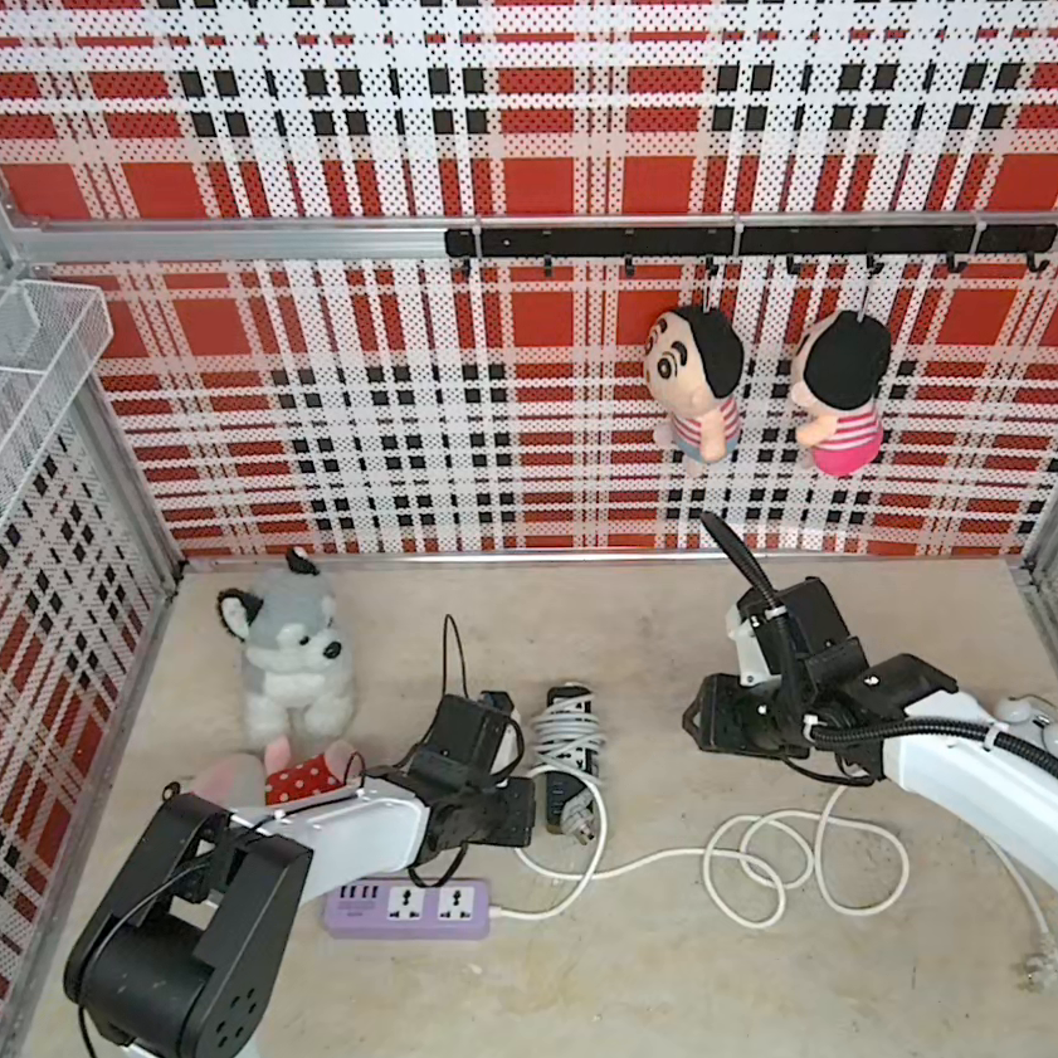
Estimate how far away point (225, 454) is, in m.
1.145
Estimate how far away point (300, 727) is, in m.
1.054
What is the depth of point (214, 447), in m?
1.144
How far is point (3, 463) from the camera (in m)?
0.739
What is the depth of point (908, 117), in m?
0.848
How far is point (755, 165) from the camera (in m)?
0.883
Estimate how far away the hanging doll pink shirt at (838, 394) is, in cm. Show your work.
Edge pixels: (832, 478), (844, 310)
Real size ≈ 17.7 cm
Size in the image = √((844 - 832)² + (478 - 310)²) = 168 px
Focal length ≈ 920 px
Depth = focal length × real size / size in the image = 920 × 17.7 / 168 = 96.9 cm
